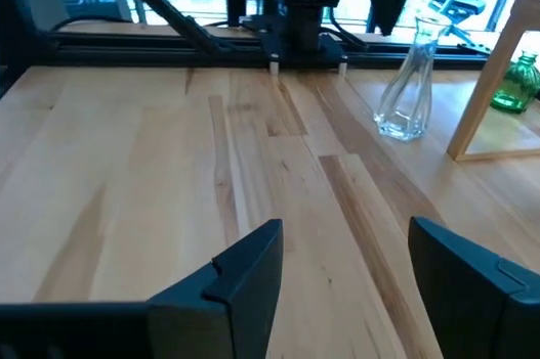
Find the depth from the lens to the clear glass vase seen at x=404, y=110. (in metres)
0.382 m.
